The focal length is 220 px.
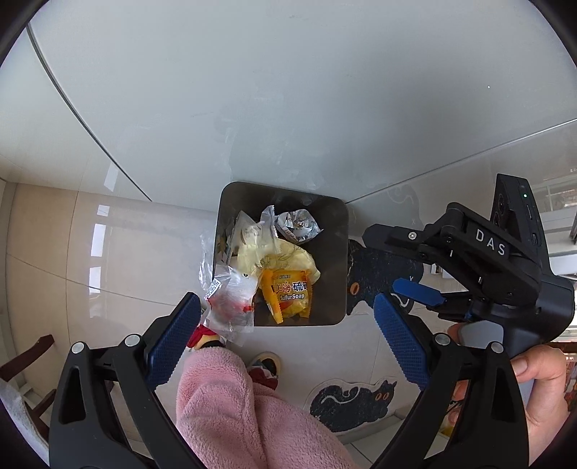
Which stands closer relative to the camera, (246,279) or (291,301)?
(246,279)

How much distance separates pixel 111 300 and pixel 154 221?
28.2 centimetres

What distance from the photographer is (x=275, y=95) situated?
132mm

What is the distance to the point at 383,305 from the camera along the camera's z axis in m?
0.093

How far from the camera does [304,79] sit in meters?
0.114

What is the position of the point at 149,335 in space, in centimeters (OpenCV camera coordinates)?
(-5.2, 3.9, 6.5)

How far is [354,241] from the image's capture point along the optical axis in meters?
0.776

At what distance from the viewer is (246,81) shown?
0.391 feet

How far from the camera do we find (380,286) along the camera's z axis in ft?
2.621

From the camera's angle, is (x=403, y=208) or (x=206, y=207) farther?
(x=206, y=207)

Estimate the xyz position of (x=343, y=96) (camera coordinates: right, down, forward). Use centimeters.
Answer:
(3.6, -9.0, 12.5)

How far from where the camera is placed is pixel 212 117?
0.162 m

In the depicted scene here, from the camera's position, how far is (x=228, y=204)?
0.296 meters

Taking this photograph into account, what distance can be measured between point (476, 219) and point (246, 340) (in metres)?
0.664

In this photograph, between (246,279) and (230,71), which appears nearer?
(230,71)

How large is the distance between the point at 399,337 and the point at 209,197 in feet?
1.361

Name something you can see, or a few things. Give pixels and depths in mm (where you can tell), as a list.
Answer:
- pink fleece-clad leg [231,404]: 336 mm
- white torn wrapper [252,231]: 309 mm
- dark square bin [335,259]: 355 mm
- clear plastic bag [231,299]
- crumpled pale yellow sheet [285,256]: 339 mm
- yellow soap packet [289,294]: 309 mm

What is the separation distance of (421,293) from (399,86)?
185 millimetres
